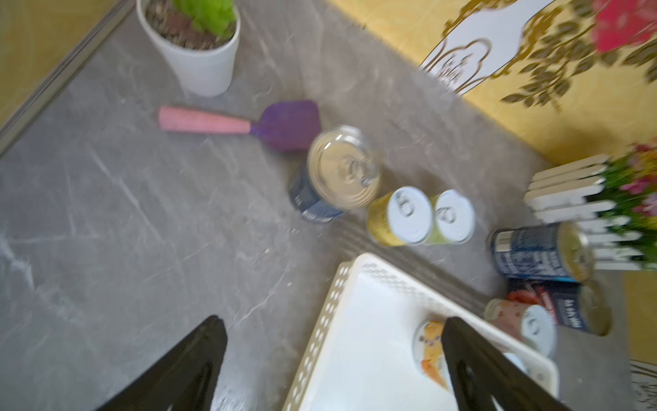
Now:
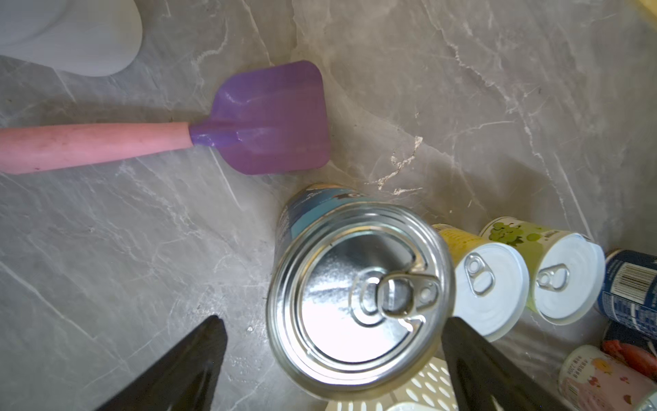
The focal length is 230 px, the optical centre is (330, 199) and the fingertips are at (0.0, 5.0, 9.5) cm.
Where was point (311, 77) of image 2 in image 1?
[313, 107]
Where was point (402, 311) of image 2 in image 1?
[362, 179]
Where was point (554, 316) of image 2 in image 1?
[452, 239]
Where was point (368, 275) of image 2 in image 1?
[346, 162]
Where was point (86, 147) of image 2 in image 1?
[202, 120]
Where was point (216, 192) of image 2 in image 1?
[256, 162]
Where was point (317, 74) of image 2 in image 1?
[316, 106]
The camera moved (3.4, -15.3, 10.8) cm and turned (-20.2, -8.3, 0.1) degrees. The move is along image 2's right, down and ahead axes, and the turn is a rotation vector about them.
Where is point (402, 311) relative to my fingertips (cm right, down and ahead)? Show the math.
Match in image 1: (362, 179)
Lens distortion: small
Corrected for the turn = (362, 179) rotated by (20.2, 8.3, -0.1) degrees = (402, 88)
Shift in y = 88 - 311 = -223 px
Pixels from centre = 88 - 199 = -111 px
Depth = (focal length × move down - pixels from centre × move ahead) / shift = (230 × (-15.3) - (-111) × 10.8) / (-223) = (-3519 - (-1198.8)) / (-223) = -2320.2 / (-223) = 10.4 cm
Right of the camera ≈ 3.3 cm
Down from the camera ≈ 4.8 cm
Offset = (right, down, depth) - fingertips = (3.3, 4.8, 10.4) - (0.0, 5.0, 9.5) = (3.3, -0.2, 0.9) cm
Would the fingertips close on that exact spot? maybe
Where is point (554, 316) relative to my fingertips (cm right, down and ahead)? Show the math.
Match in image 1: (452, 239)
Lens distortion: small
Corrected for the turn = (452, 239) rotated by (20.2, 8.3, -0.1) degrees = (499, 157)
Shift in y = 157 - 316 = -159 px
Pixels from centre = 157 - 199 = -42 px
Depth = (focal length × move down - pixels from centre × move ahead) / shift = (230 × (-15.3) - (-42) × 10.8) / (-159) = (-3519 - (-453.6)) / (-159) = -3065.4 / (-159) = 19.3 cm
Right of the camera ≈ 19.0 cm
Down from the camera ≈ 9.3 cm
Offset = (right, down, depth) - fingertips = (19.0, 9.3, 19.3) - (0.0, 5.0, 9.5) = (19.0, 4.3, 9.8) cm
Would the fingertips close on that exact spot? no
